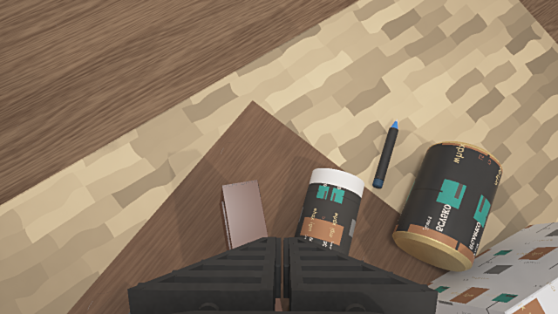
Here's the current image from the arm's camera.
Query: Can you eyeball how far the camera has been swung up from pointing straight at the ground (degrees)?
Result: 18°
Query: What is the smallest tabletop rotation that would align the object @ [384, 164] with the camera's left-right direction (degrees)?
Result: 69°
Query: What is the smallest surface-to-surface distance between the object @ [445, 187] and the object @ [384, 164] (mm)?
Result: 28 mm
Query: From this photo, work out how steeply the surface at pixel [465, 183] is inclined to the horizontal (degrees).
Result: 16°
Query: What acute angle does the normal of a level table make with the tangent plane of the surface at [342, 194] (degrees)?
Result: 89°
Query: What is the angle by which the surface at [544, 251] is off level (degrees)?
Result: 90°
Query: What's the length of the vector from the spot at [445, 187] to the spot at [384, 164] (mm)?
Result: 73 mm
